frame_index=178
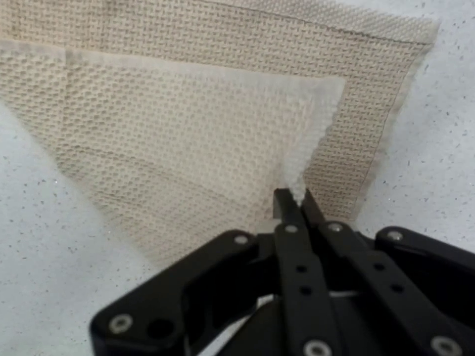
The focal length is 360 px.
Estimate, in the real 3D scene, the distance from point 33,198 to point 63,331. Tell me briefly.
Roughly 14.7 cm.

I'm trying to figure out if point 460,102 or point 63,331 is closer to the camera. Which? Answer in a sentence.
That's point 460,102.

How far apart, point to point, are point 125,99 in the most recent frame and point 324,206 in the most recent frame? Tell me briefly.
About 17.6 cm, straight-line.

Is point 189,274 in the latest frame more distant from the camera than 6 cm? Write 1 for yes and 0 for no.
1

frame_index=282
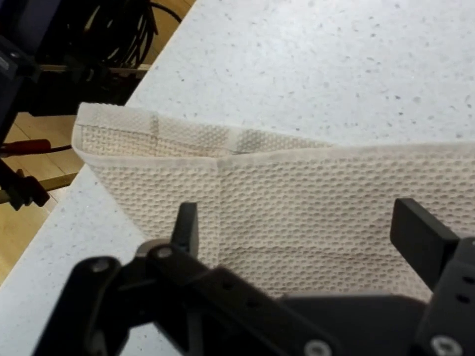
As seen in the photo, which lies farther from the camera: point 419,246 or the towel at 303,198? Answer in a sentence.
The towel at 303,198 is farther.

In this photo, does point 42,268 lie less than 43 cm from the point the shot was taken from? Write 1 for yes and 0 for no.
1

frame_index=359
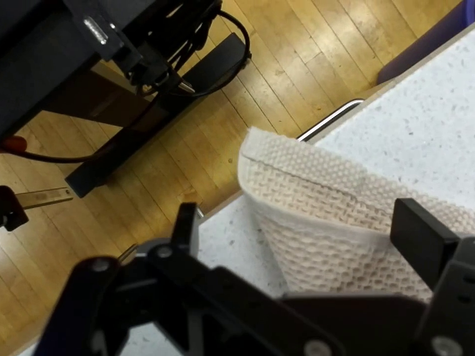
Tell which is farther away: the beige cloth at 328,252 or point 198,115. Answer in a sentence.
Point 198,115 is farther.

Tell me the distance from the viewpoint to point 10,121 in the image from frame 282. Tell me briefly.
Approximately 39.1 cm.

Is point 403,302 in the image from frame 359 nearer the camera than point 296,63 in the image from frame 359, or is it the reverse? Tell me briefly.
point 403,302 in the image from frame 359

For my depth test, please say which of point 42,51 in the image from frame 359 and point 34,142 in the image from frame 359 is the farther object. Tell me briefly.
Looks like point 34,142 in the image from frame 359.

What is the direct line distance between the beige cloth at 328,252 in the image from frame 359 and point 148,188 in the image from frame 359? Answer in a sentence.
The distance is about 94.1 cm.

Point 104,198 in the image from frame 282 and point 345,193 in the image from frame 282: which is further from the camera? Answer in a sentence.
Point 104,198 in the image from frame 282 is further.

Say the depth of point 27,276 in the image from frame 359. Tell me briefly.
Maybe 107.9 cm.

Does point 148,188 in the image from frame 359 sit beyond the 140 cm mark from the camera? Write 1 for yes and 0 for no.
0

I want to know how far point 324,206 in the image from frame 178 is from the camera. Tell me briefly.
Roughly 29.9 cm from the viewpoint.

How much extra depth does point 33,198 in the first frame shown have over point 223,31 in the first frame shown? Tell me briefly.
Roughly 5.0 cm farther from the camera.

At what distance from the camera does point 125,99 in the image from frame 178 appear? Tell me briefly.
Roughly 25.4 cm.

